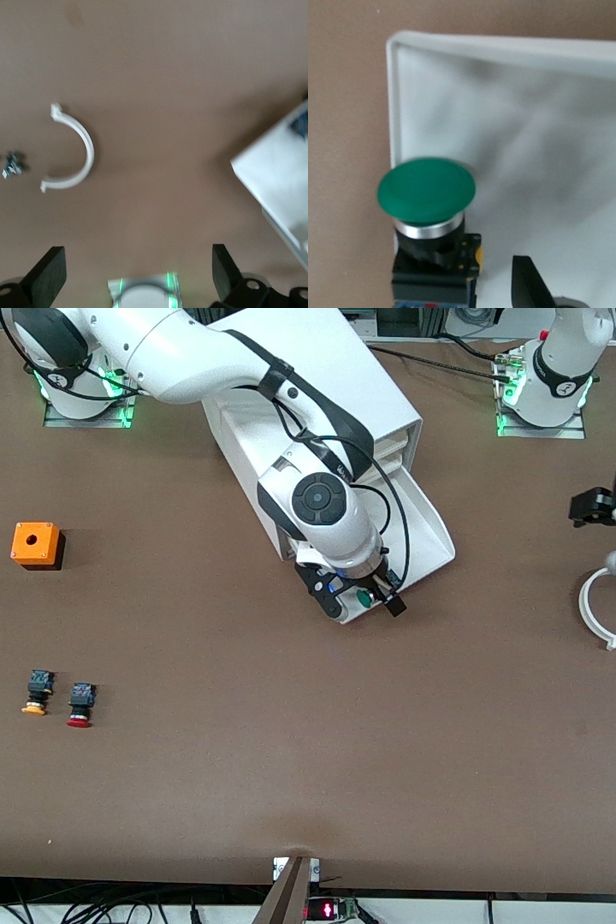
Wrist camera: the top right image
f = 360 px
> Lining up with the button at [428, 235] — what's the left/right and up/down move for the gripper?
right by 8 millimetres, up by 25 millimetres
